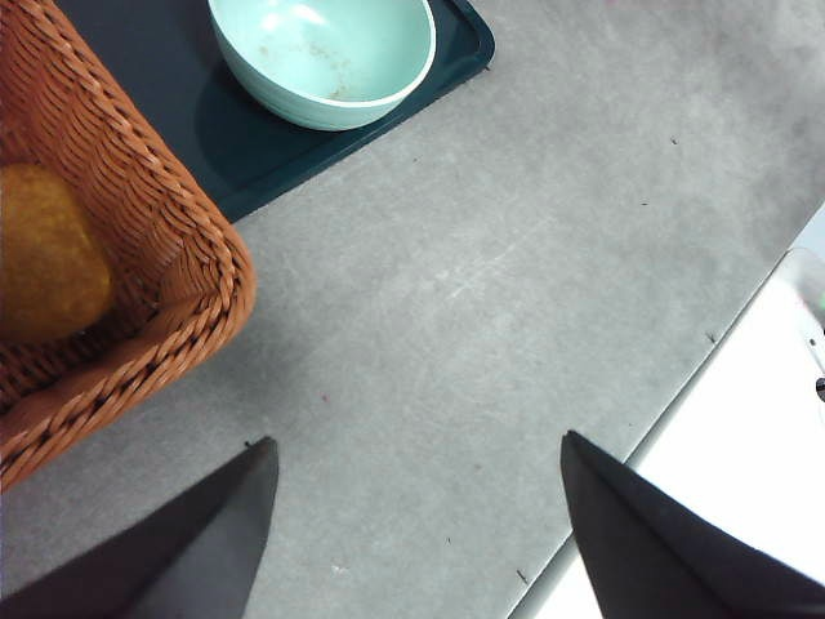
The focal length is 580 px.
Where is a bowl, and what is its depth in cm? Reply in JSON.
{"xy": [324, 58], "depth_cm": 36.0}
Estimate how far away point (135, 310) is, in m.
0.273
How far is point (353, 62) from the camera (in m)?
0.361
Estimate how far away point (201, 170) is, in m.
0.311
